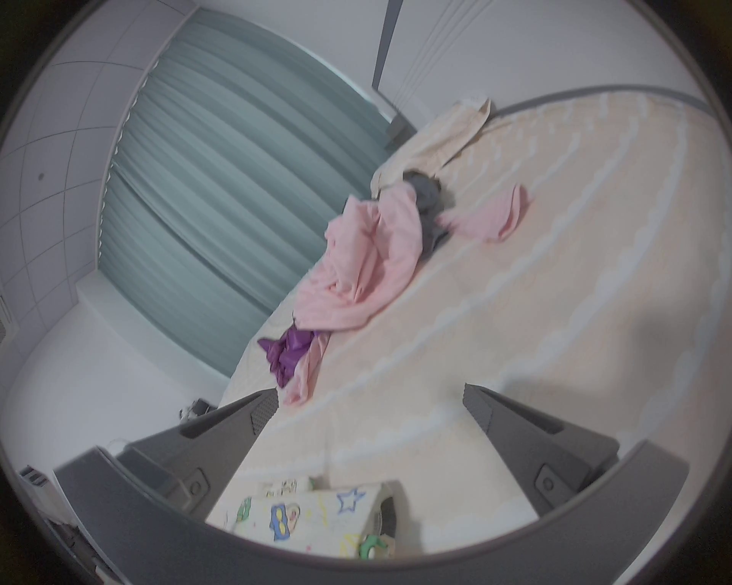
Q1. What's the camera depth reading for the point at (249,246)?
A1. 139.7 cm

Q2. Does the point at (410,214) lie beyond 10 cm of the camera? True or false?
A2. true

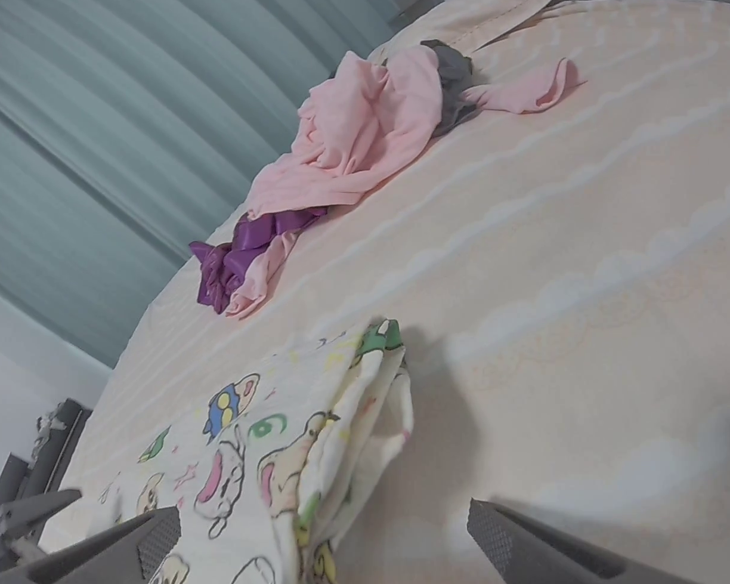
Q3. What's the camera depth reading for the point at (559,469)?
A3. 8.4 cm

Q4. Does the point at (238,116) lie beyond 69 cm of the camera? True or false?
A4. true

